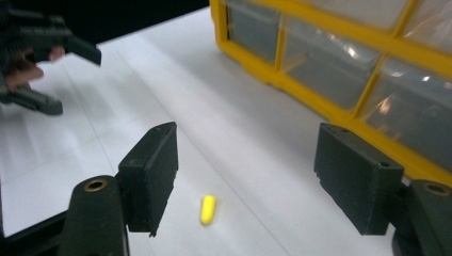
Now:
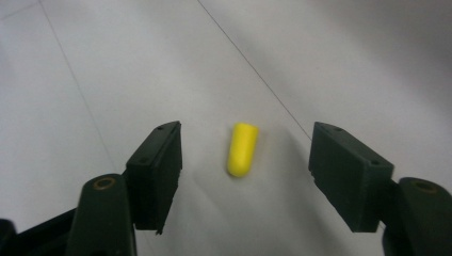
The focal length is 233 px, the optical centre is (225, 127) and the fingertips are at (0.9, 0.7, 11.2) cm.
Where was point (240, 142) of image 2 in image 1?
[207, 205]
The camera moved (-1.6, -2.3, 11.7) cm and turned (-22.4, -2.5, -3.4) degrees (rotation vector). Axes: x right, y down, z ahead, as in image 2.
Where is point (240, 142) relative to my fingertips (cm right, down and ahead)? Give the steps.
In image 1: (207, 205)
Lens distortion: small, but the point shifts too little to triangulate reliably
Depth by eye ≈ 10.7 cm
Right of the camera = (x - centre x) · depth / focal length = (240 - 225) · 10.7 / 233 = 0.7 cm
Down from the camera = (y - centre y) · depth / focal length = (142 - 127) · 10.7 / 233 = 0.7 cm
Offset = (right, down, depth) - fingertips = (0.7, 0.7, 10.7) - (0.9, 0.7, 11.2) = (-0.2, 0.0, -0.5) cm
Between the fingers? yes
